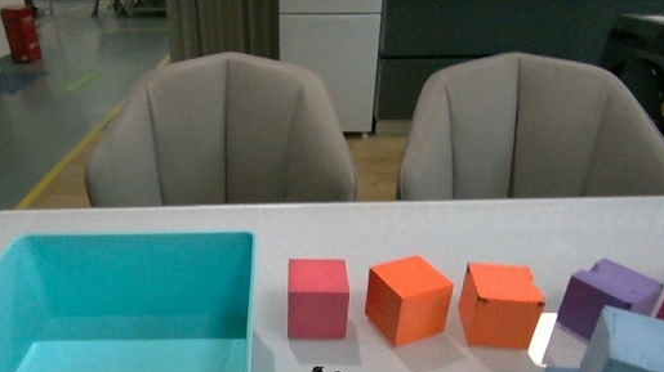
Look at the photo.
* **breadth of the block at (409, 292):** 3.6 inches
* **estimated depth of the block at (409, 292):** 18.7 inches
